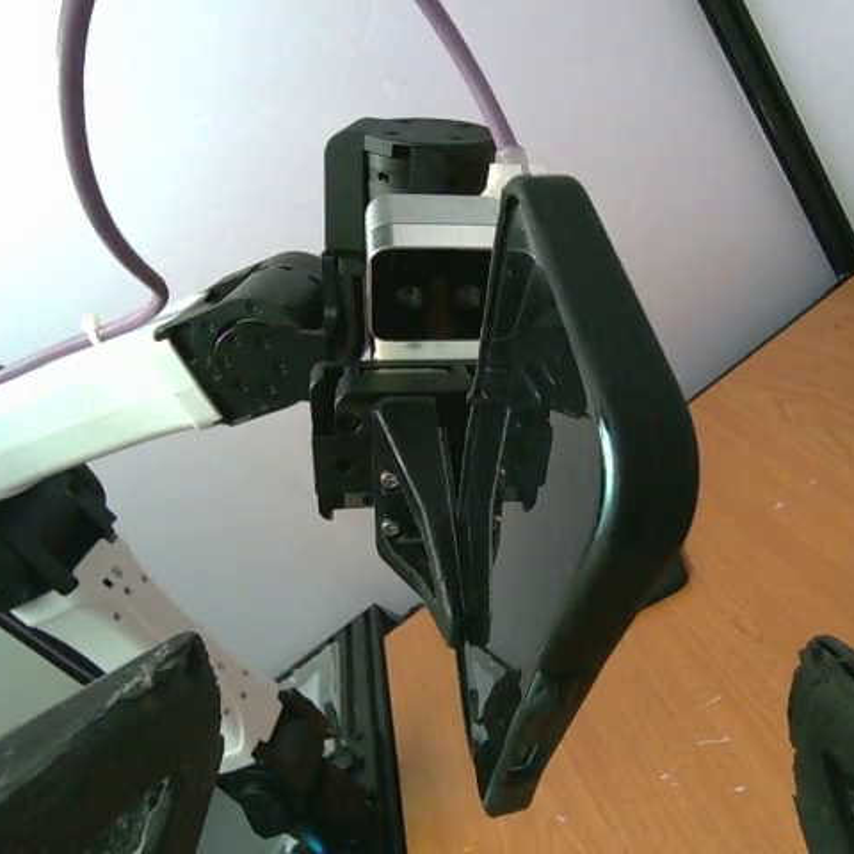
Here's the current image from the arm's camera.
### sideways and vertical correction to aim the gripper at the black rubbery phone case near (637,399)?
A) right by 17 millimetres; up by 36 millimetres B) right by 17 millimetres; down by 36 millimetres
A)

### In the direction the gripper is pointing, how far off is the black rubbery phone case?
9 millimetres

